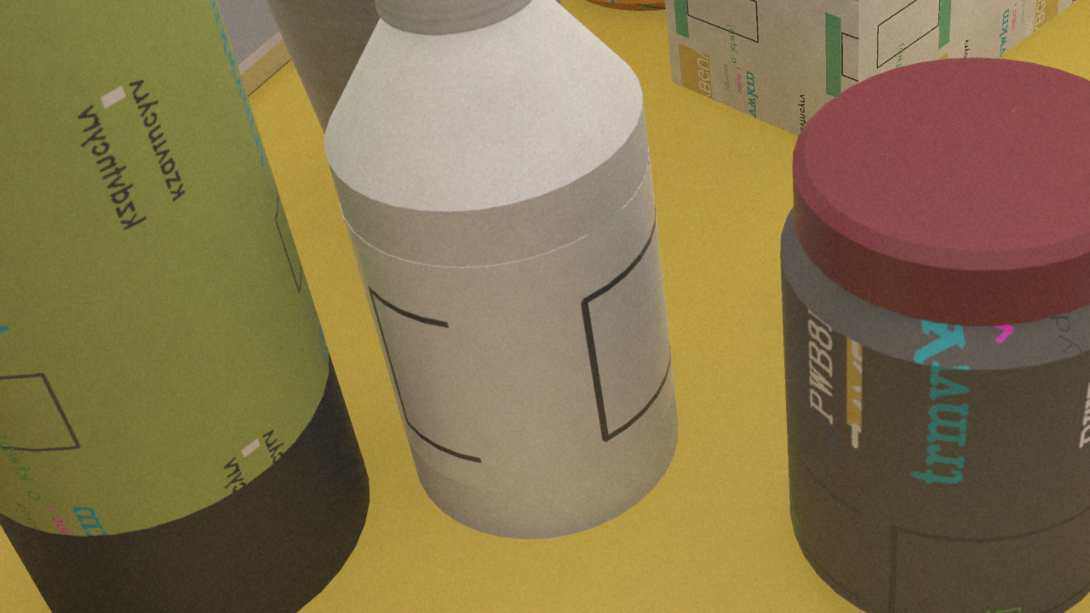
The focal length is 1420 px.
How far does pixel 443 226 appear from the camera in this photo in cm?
25.2

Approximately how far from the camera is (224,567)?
0.281 meters

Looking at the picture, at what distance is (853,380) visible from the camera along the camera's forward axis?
0.774 feet

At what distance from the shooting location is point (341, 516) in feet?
0.995

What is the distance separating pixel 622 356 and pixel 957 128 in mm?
81

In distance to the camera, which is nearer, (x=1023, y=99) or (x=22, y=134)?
(x=22, y=134)

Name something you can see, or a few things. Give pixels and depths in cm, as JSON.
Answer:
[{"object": "jar", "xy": [943, 339], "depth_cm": 22.3}]

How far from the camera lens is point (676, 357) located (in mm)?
343

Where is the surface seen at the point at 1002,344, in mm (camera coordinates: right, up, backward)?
(71, -6, -221)

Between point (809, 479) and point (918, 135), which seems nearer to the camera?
point (918, 135)

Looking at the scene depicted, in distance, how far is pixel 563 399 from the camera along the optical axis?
11.03 inches

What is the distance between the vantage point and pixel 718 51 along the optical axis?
411mm

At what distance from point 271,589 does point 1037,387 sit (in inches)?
6.17

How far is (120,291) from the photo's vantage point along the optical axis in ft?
0.776

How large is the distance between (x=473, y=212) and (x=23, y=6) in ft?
0.267

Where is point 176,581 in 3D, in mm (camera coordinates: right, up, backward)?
(-72, -54, -279)

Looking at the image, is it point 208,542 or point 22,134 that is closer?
point 22,134

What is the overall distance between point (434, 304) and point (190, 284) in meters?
0.046
